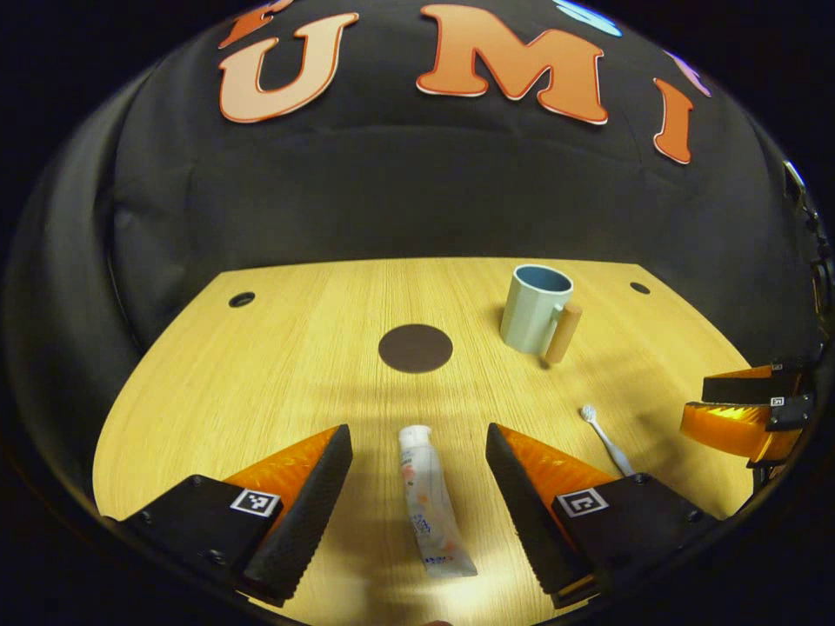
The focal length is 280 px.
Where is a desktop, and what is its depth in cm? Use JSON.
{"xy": [281, 383], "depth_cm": 28.0}
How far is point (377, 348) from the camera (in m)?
0.331
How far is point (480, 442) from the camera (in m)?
0.218
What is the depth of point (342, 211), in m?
0.487
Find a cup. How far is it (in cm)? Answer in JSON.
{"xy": [536, 308], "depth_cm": 27.1}
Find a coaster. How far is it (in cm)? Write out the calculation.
Location: (415, 348)
Edge pixels: (377, 348), (452, 348)
Size in pixels = 452 − 377 = 75 px
Physical size ≈ 8.9 cm
Distance = focal length × physical size / size in pixels = 280 × 8.9 / 75 = 33.2 cm
